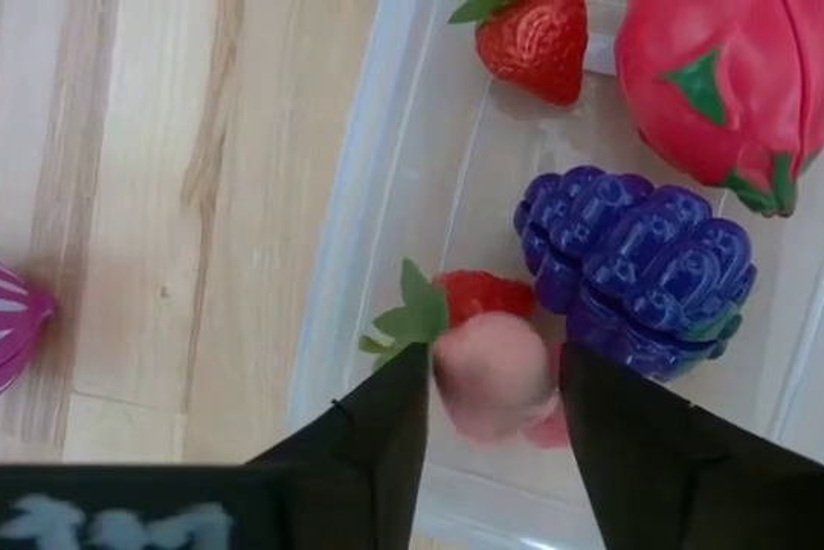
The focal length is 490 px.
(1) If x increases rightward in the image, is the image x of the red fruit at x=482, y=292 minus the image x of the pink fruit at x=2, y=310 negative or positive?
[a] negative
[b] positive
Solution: b
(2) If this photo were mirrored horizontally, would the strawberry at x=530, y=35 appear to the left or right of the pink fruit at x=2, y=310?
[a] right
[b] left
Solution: b
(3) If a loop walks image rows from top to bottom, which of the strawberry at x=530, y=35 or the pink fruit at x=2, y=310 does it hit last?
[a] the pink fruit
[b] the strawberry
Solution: a
